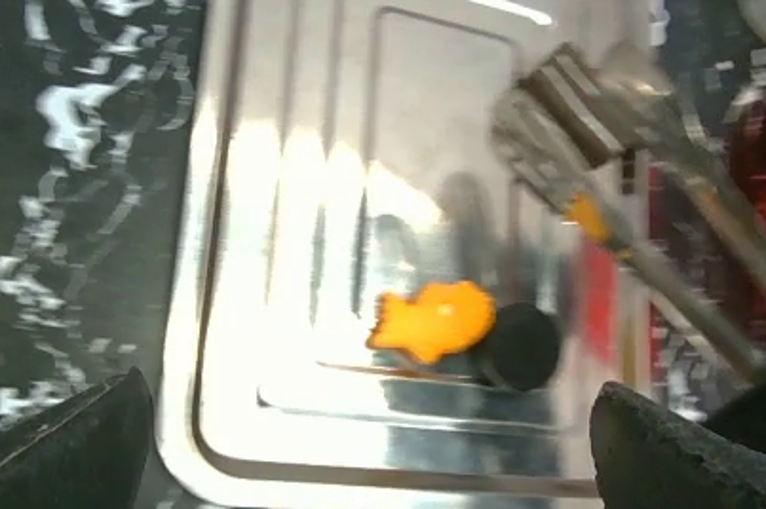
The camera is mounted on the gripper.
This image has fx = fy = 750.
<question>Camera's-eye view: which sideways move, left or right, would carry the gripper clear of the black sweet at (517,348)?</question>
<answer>left</answer>
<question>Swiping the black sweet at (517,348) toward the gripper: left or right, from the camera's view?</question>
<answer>left</answer>
